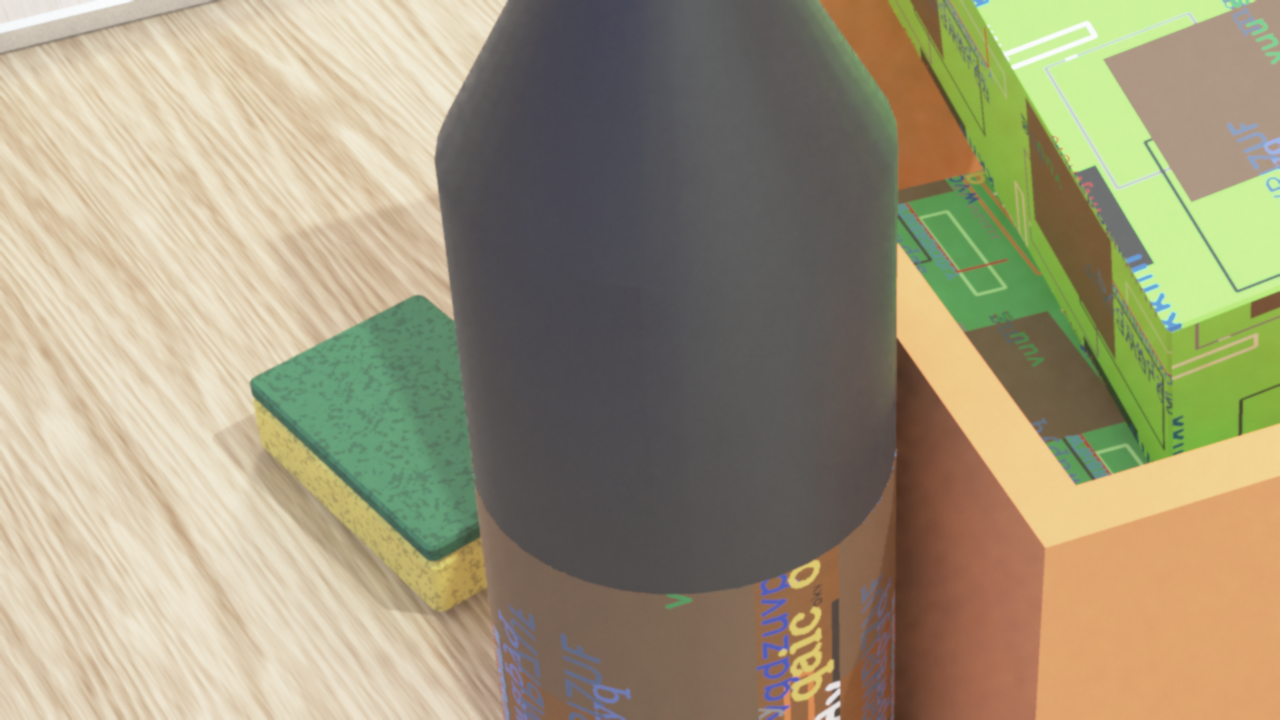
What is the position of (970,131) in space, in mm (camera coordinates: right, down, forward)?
(87, -60, 738)

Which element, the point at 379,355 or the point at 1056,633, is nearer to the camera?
the point at 1056,633

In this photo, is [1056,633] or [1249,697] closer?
[1056,633]

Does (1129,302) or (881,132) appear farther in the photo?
(1129,302)

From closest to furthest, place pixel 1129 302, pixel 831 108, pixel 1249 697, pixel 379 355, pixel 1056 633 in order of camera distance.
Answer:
pixel 831 108
pixel 1056 633
pixel 1249 697
pixel 1129 302
pixel 379 355

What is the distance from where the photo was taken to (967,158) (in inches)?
33.77

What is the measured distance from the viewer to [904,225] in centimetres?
76.1

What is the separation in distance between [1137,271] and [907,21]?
0.160m

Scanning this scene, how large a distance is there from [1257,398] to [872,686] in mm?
125

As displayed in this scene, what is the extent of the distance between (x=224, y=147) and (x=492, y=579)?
387mm

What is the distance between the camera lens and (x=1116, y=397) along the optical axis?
0.689 meters

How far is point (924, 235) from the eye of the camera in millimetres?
758

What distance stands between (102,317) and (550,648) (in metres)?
0.341

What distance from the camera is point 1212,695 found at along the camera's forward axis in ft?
1.897

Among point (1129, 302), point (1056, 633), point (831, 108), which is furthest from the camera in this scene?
point (1129, 302)

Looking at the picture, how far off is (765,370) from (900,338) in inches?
2.85

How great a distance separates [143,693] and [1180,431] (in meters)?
0.285

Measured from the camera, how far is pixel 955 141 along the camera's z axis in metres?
0.852

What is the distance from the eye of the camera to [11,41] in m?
0.983

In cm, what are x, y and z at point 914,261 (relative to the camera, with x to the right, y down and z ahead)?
(7.3, -2.6, 74.9)

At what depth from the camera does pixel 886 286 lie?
0.534 m

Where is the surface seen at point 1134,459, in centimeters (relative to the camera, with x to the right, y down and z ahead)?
(12.1, 2.4, 68.6)

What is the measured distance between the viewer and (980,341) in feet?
2.370
